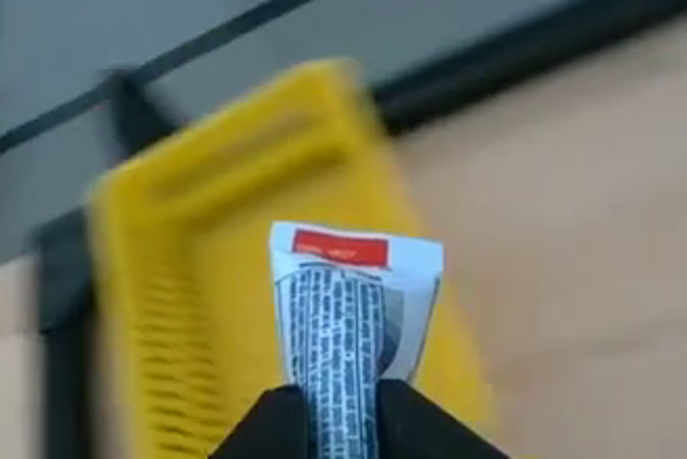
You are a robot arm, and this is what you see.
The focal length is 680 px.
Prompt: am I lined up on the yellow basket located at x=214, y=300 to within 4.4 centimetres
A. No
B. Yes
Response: A

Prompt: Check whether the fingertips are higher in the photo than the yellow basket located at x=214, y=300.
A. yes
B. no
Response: B

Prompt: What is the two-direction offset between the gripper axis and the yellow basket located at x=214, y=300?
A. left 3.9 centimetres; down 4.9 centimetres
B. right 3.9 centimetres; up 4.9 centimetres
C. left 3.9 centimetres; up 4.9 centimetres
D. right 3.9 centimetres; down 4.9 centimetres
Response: A

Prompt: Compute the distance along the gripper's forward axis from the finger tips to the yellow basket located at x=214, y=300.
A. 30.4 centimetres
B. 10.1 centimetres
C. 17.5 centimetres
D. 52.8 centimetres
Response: C

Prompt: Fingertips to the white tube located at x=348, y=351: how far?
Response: 1.4 centimetres

